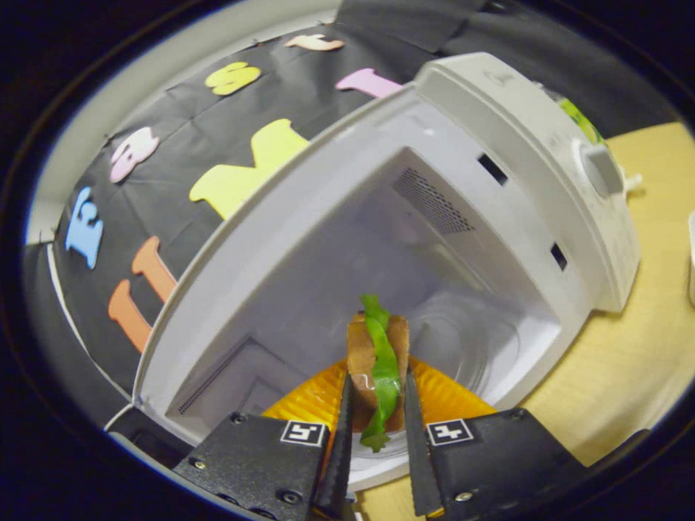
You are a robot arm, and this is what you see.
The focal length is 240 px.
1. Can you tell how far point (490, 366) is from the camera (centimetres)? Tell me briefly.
Point (490, 366) lies at roughly 15.0 cm from the camera.
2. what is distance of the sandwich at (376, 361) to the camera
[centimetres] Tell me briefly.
Measured from the camera, the sandwich at (376, 361) is 10.4 cm away.
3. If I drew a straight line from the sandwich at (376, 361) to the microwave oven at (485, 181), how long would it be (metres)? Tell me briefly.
The straight-line distance between the sandwich at (376, 361) and the microwave oven at (485, 181) is 0.117 m.
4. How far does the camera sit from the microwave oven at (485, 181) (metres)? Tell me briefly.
The range from the camera to the microwave oven at (485, 181) is 0.098 m.
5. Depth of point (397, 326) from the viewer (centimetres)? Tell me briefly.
The range from the camera to point (397, 326) is 12.0 cm.
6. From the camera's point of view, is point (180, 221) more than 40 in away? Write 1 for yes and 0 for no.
0
